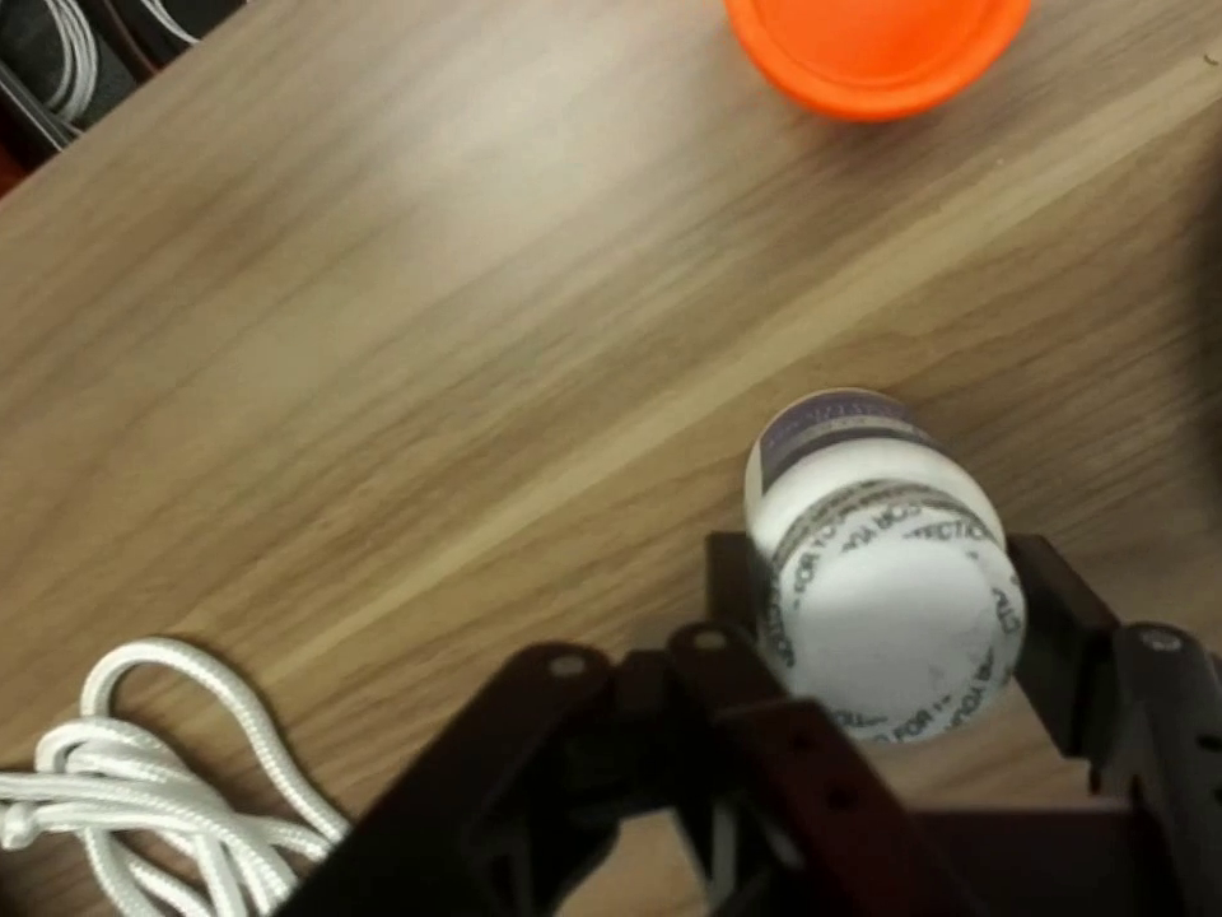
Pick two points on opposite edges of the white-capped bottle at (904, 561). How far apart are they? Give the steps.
Physical span ≈ 3.5 cm
Opposite edges: (771, 576), (1004, 551)
Apparent span = √((1004 − 771)² + (576 − 551)²) = 234 px
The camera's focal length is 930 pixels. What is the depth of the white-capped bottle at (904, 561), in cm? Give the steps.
Distance = focal length × physical span ÷ apparent span = 930 × 3.5 ÷ 234 = 13.9 cm
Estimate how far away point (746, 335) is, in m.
0.216
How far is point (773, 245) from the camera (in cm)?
21.1
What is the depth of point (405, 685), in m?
0.245
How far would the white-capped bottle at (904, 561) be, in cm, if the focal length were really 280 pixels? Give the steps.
Distance = focal length × physical span ÷ apparent span = 280 × 3.5 ÷ 234 = 4.2 cm
